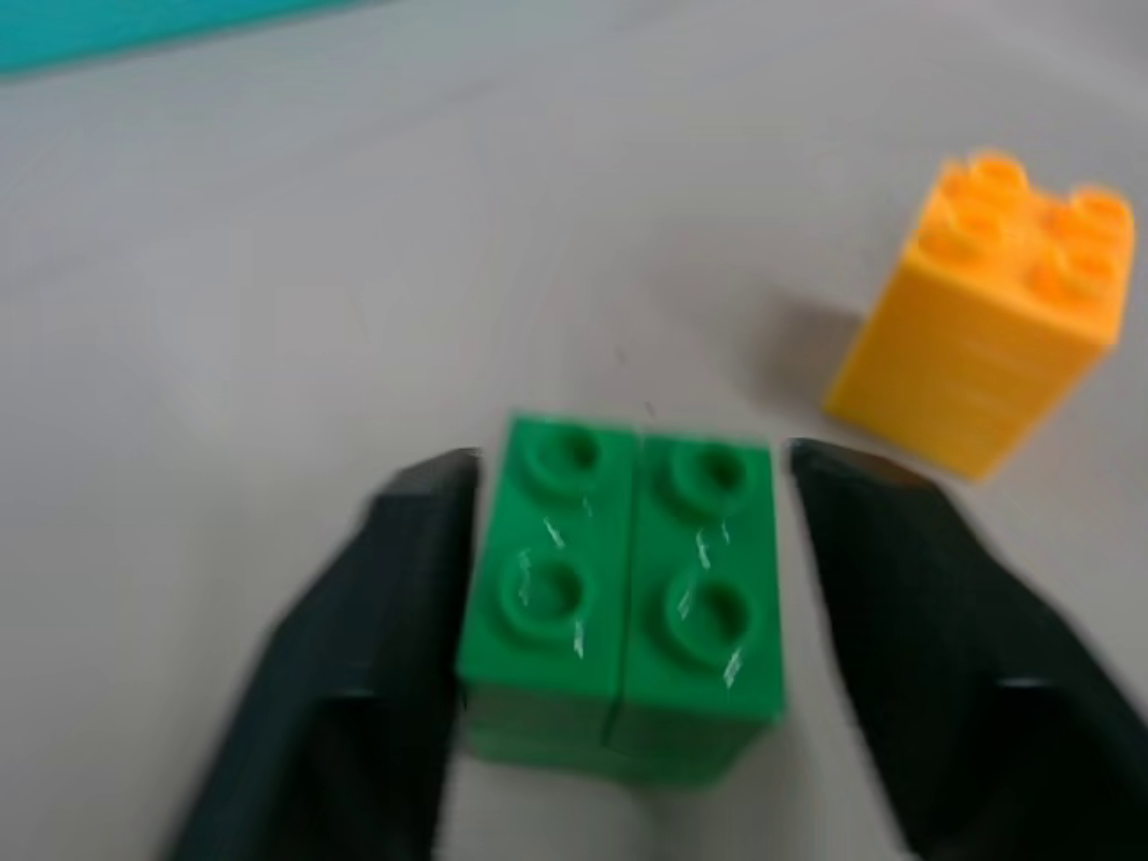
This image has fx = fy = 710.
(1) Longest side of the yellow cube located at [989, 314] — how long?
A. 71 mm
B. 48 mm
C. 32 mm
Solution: B
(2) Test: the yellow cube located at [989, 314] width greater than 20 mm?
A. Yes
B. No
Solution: A
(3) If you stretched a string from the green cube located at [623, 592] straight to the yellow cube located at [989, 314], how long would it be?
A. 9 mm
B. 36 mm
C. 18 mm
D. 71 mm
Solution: D
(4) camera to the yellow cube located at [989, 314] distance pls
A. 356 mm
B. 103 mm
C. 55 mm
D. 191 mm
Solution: B
